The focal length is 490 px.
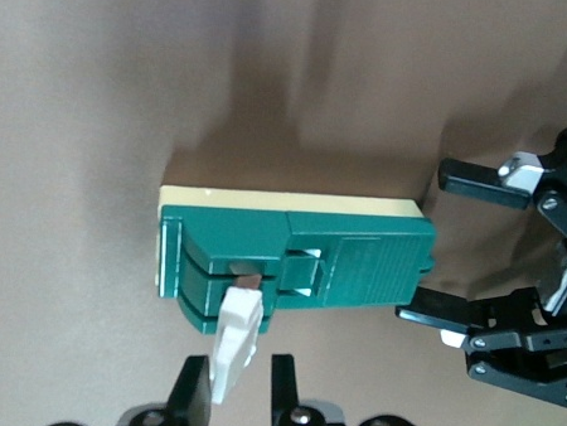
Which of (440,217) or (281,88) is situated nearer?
(281,88)

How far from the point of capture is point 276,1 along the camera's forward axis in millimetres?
173

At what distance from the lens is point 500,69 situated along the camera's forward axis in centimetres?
20.1

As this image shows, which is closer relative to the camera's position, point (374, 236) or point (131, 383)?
point (374, 236)

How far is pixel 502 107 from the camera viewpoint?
0.693ft

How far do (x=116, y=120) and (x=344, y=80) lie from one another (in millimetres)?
91

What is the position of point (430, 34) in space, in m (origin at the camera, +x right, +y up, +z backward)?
(0.057, 0.070, -0.188)

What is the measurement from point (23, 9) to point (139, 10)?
0.125ft

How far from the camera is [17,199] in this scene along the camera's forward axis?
0.652ft

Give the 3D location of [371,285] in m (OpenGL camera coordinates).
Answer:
(0.036, -0.030, -0.203)

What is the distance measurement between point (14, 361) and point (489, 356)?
226mm

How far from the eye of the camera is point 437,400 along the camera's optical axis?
0.321 metres

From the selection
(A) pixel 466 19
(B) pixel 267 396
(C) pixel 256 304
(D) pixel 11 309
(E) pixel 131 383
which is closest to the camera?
(C) pixel 256 304

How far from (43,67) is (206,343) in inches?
6.17

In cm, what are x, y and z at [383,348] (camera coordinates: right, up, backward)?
(5.8, -7.9, -28.6)

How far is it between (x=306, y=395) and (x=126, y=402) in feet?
0.344

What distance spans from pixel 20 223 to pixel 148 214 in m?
0.053

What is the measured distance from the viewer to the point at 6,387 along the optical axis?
25.6cm

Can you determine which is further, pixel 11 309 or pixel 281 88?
pixel 11 309

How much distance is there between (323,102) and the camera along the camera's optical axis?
0.646 ft

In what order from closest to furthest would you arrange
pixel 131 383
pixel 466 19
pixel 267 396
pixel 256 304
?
1. pixel 256 304
2. pixel 466 19
3. pixel 131 383
4. pixel 267 396

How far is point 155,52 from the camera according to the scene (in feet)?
0.577

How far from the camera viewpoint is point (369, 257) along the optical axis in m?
0.197
